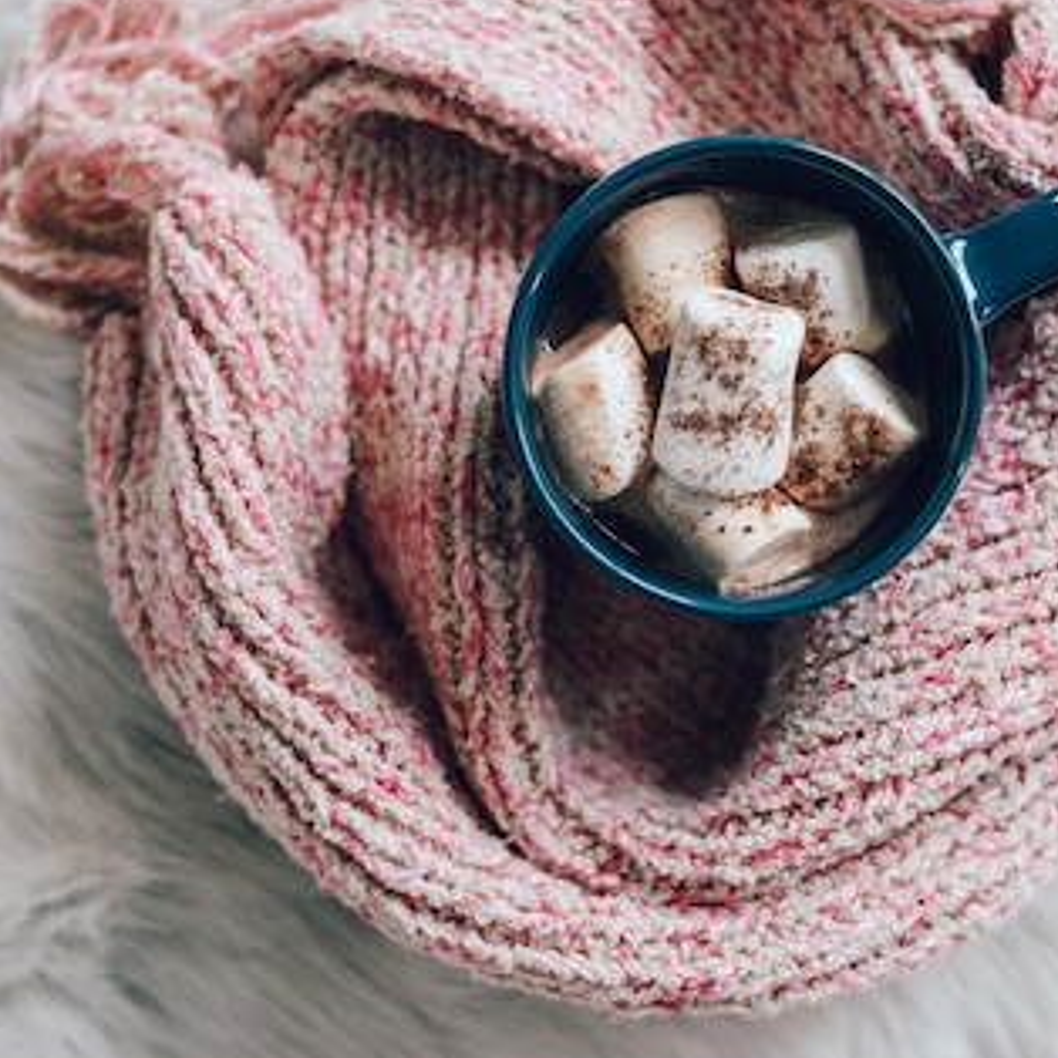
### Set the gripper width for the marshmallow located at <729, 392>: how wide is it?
Around 2.3 centimetres across.

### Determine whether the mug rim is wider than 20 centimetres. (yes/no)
no

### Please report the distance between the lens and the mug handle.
The mug handle sits about 53.1 centimetres away.

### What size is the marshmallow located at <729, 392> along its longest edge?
Roughly 3.6 centimetres.

